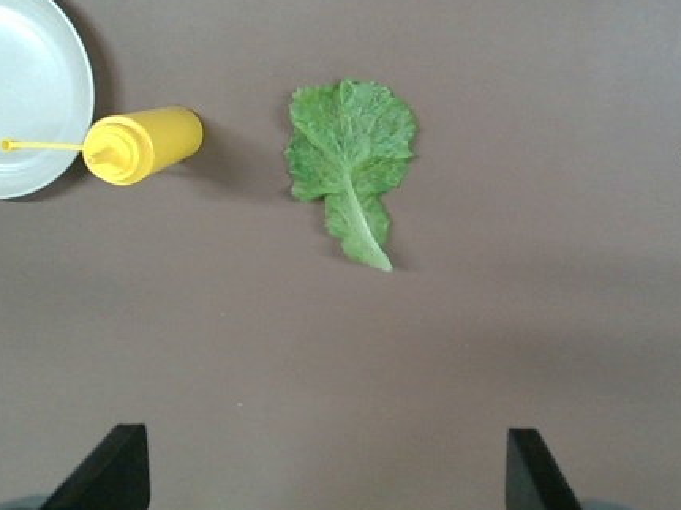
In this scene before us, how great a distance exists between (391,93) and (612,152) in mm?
209

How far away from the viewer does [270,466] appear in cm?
64.8

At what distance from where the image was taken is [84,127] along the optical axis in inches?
21.29

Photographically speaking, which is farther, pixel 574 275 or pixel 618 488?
pixel 618 488

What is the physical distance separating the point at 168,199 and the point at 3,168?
5.78 inches

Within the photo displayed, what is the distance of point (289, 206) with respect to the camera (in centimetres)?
56.9

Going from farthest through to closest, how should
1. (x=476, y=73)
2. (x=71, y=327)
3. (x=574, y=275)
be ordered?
(x=71, y=327) > (x=574, y=275) > (x=476, y=73)

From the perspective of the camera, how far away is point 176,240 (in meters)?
0.584

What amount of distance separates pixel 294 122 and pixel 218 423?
31.7 cm

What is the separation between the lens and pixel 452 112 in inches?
21.13

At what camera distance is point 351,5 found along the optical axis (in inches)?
20.30

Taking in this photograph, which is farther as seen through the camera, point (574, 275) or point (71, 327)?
point (71, 327)

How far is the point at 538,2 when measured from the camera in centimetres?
50.6

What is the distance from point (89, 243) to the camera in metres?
0.590

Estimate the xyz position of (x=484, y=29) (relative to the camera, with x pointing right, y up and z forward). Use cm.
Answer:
(12.5, 19.7, 51.5)

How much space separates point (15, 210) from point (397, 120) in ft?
1.201

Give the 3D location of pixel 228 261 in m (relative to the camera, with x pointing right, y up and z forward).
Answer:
(-0.106, -0.005, 0.587)
